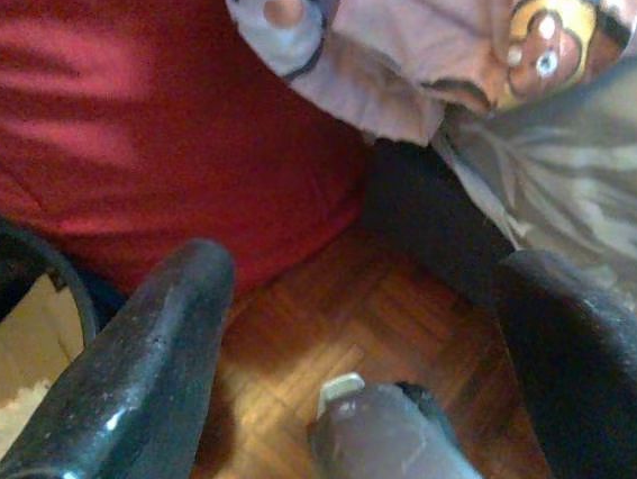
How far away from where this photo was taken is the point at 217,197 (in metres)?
0.47

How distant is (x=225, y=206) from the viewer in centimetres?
48.7

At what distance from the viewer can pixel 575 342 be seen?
71 mm

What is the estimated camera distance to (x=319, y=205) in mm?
603

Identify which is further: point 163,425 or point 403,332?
point 403,332

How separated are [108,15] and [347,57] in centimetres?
17.1

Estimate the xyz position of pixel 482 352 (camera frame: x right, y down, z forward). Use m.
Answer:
(0.226, 0.157, 0.617)

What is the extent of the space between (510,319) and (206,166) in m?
0.38

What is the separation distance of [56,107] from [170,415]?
31.2 cm

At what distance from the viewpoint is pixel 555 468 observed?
0.254 ft

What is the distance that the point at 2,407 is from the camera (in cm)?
47.1

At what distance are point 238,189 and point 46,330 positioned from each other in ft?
0.79

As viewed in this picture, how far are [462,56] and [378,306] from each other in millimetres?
406

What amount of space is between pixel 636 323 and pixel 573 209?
347 millimetres

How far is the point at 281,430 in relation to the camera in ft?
1.89

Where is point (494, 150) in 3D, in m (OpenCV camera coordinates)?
(0.154, -0.078, 0.391)

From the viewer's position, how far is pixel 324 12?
0.34 metres

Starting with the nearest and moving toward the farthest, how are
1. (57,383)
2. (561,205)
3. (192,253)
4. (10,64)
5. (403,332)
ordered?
(57,383) < (192,253) < (10,64) < (561,205) < (403,332)

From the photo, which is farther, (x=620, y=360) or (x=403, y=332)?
(x=403, y=332)

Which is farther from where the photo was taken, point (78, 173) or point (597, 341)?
point (78, 173)

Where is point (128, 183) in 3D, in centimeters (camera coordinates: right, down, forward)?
(-16.4, -4.8, 39.4)

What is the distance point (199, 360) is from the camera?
77 mm

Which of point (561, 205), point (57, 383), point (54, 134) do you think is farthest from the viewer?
point (561, 205)
